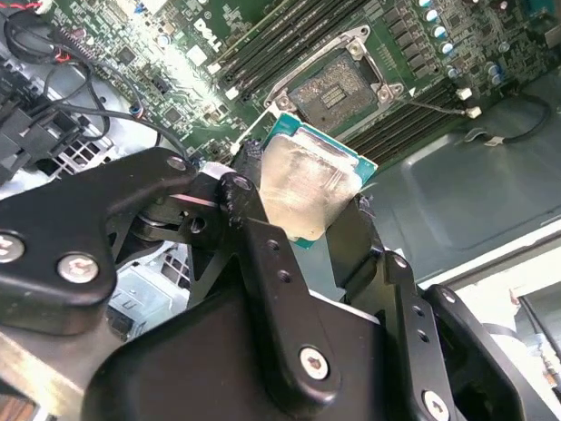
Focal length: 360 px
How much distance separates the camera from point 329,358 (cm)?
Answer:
Its depth is about 6.5 centimeters.
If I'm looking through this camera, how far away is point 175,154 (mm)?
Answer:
The depth is 108 millimeters.
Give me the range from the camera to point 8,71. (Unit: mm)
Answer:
About 226 millimeters from the camera.
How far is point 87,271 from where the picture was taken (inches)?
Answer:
2.4 inches or so.
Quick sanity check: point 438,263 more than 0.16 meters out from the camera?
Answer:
Yes.
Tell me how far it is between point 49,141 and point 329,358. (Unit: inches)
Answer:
I get 10.5 inches.
